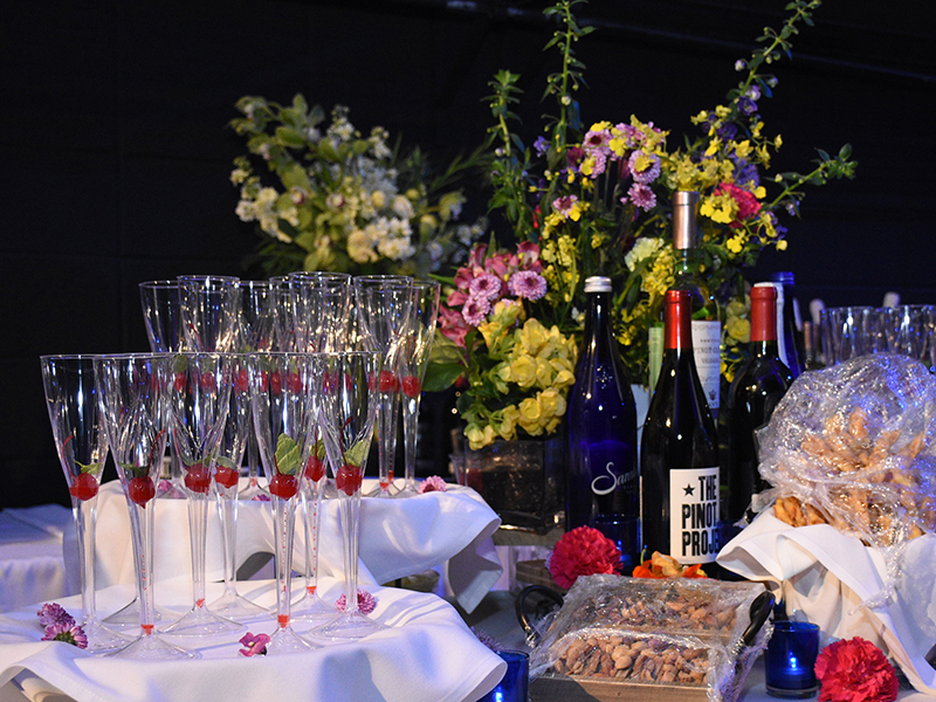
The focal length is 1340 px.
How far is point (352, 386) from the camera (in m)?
0.947
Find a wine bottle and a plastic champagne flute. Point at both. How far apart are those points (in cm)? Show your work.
Wine bottle: pixel (604, 435), depth: about 128.1 cm
Plastic champagne flute: pixel (139, 473), depth: about 92.3 cm
Offset across the image: about 35.6 cm
Depth offset = 128.1 - 92.3 = 35.8 cm
Straight-line distance = sqrt(offset across the image^2 + depth offset^2) = sqrt(35.6^2 + 35.8^2) = 50.5 cm
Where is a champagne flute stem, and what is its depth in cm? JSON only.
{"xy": [144, 561], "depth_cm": 92.6}
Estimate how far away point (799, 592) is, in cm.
108.4
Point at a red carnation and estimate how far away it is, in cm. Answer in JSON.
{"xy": [583, 556], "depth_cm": 114.1}
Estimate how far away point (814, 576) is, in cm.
107.7
